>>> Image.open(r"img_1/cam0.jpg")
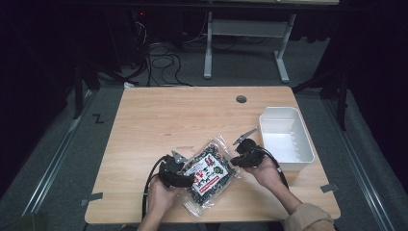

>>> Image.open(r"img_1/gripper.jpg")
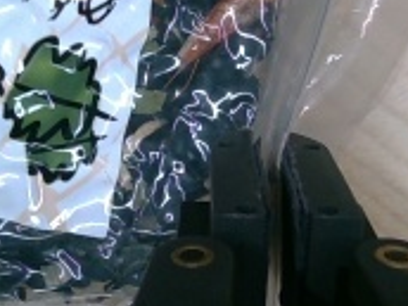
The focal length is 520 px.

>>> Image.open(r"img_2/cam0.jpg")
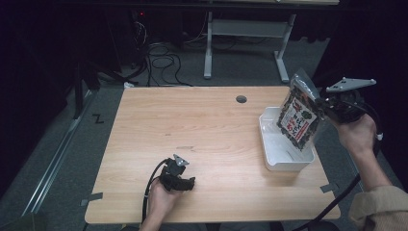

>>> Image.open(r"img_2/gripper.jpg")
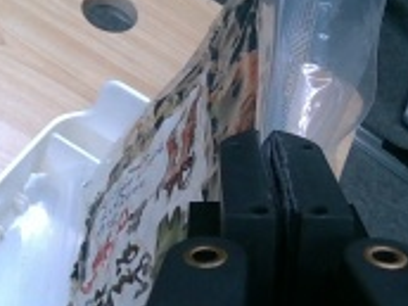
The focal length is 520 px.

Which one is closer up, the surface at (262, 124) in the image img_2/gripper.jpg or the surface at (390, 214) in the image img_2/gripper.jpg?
the surface at (262, 124) in the image img_2/gripper.jpg
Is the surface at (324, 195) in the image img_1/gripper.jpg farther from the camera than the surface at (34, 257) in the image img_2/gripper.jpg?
no
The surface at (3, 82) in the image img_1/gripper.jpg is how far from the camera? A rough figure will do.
13cm
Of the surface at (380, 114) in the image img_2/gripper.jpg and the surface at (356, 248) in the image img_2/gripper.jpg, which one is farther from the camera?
the surface at (380, 114) in the image img_2/gripper.jpg
